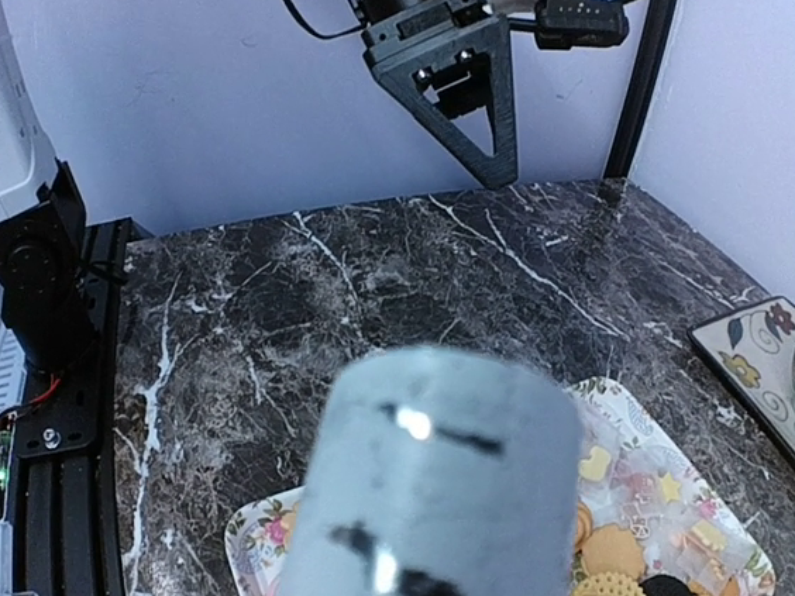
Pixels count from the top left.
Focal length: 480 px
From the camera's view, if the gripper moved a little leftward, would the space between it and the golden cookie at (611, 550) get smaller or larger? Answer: Larger
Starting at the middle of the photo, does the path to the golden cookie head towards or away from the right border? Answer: Towards
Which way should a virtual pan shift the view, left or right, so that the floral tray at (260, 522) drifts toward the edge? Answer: Right
